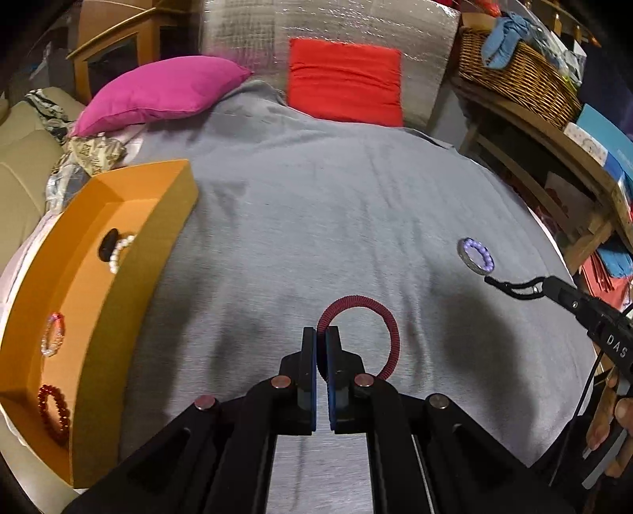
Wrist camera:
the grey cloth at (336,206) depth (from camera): 30.9 cm
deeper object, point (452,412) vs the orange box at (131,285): the orange box at (131,285)
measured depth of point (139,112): 30.9 cm
